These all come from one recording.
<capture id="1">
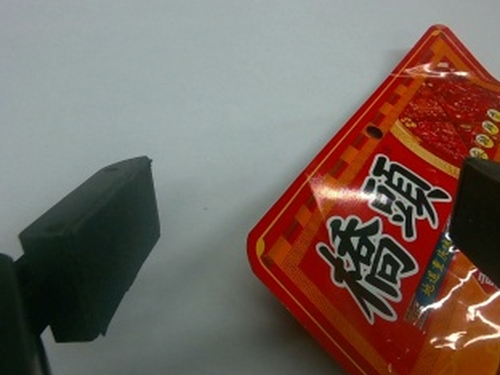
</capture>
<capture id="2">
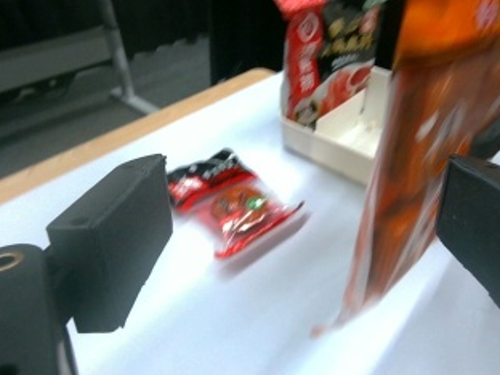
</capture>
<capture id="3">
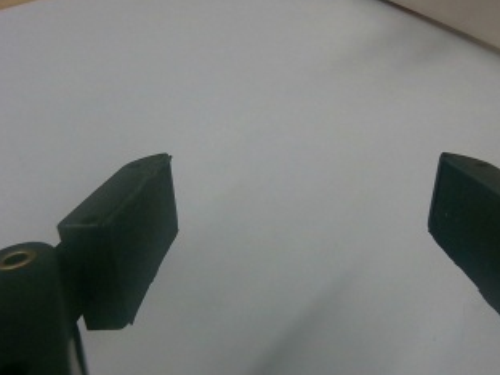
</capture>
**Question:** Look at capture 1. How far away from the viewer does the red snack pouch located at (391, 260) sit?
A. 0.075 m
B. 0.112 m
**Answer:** B.

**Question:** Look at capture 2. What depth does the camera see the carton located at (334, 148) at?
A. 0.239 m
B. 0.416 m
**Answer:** B.

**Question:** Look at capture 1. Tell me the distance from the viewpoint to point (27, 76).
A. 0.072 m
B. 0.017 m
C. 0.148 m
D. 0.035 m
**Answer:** C.

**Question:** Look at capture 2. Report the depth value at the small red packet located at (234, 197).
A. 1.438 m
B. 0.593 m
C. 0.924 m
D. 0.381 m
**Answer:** D.

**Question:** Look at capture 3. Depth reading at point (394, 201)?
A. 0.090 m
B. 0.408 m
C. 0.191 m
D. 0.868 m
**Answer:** C.

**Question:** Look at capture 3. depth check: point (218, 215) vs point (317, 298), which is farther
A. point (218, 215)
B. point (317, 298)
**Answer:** A.

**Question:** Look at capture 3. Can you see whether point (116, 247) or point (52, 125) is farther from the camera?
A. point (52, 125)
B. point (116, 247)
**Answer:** A.

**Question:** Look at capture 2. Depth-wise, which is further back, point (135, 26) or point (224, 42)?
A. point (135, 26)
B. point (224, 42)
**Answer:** A.

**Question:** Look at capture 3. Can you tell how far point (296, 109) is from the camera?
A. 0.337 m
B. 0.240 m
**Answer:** B.

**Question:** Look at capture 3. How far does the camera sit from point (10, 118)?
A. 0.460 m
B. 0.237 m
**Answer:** B.

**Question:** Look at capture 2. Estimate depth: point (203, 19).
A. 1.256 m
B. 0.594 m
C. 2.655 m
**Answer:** C.

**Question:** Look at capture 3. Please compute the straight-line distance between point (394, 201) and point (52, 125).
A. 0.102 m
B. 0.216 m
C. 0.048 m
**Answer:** B.

